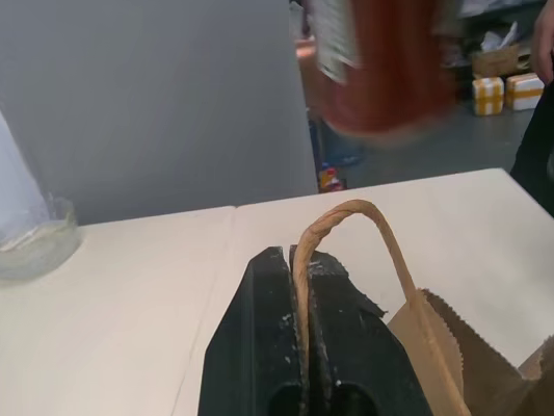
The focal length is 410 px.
In the actual world, the spot at (378, 345) is how far from the spot at (174, 409)? Answer in a sentence.
Answer: The straight-line distance between the spot at (378, 345) and the spot at (174, 409) is 12.9 inches.
Which has the lower depth value, the spot at (378, 345) or the spot at (43, 222)? Answer in a sentence.
Answer: Between the spot at (378, 345) and the spot at (43, 222), the one closer to the camera is the spot at (378, 345).
Estimate, in the real 3D scene, the distance from the spot at (531, 205) to the spot at (334, 314). Answer in a sentence.
Answer: A straight line from the spot at (531, 205) to the spot at (334, 314) would be 20.9 inches long.
Which of these two is further from the camera: the spot at (339, 300), the spot at (531, 205)? Answer in a sentence.
Answer: In this photo, of the spot at (339, 300) and the spot at (531, 205), the more distant one is the spot at (531, 205).
From the camera, how far is the spot at (174, 409)? Answer in a sentence.
Answer: Looking through the camera, the spot at (174, 409) is about 13.2 inches away.
So how far away from us is the spot at (334, 314) in this picture? Answer in a sentence.
Answer: Relative to the camera, the spot at (334, 314) sits at a depth of 2.6 inches.
